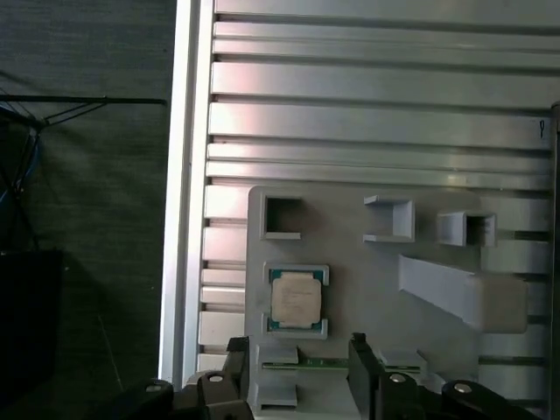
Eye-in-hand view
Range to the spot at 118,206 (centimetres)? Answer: 118.8 cm.
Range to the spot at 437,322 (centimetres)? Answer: 32.1 cm.
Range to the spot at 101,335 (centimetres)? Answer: 116.4 cm.
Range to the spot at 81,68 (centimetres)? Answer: 122.0 cm.
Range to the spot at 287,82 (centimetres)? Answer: 33.4 cm.
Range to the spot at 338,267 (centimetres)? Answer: 32.1 cm.
